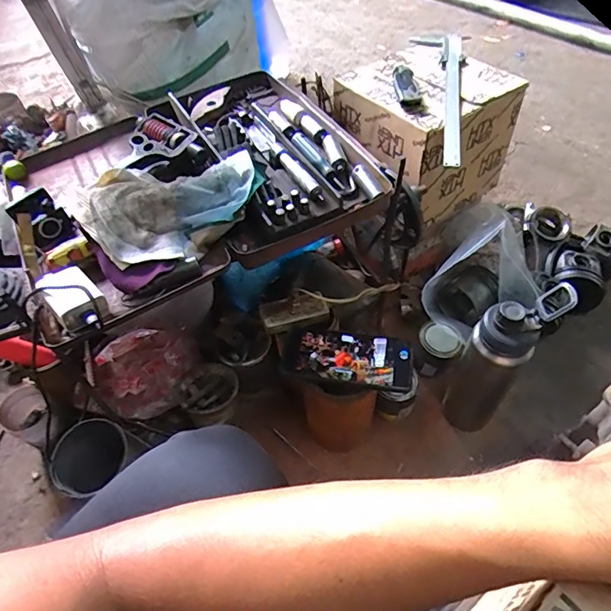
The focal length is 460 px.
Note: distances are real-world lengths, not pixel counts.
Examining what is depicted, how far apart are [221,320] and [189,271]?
0.306 m

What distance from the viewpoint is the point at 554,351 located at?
2.753ft

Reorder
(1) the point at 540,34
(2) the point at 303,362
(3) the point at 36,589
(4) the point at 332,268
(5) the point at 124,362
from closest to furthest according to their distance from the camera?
(3) the point at 36,589
(2) the point at 303,362
(5) the point at 124,362
(4) the point at 332,268
(1) the point at 540,34

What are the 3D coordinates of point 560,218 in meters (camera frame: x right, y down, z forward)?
(0.475, -0.162, 0.862)

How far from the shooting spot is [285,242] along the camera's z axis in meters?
0.511

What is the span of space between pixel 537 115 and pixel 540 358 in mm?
762

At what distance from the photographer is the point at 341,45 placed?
158.0 cm

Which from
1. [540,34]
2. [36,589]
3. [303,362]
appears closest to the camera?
[36,589]

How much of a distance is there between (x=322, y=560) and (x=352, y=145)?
50.7 centimetres

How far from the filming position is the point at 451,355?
76.4cm

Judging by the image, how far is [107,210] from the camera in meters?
0.502

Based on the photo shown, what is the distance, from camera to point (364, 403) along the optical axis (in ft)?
2.212

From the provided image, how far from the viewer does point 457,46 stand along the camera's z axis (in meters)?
0.773

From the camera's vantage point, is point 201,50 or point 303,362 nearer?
point 303,362

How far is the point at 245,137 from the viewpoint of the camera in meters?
0.600

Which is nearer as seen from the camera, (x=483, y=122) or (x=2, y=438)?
(x=483, y=122)

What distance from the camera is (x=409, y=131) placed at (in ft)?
2.171

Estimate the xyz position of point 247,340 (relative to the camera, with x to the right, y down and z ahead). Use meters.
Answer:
(-0.096, 0.057, 0.763)

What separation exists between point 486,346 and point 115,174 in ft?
1.664

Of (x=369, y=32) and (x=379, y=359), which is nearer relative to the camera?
(x=379, y=359)

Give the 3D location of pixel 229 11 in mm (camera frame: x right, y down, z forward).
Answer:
(-138, -536, 843)

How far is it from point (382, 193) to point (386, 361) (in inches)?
8.36

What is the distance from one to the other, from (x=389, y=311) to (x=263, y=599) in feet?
2.256
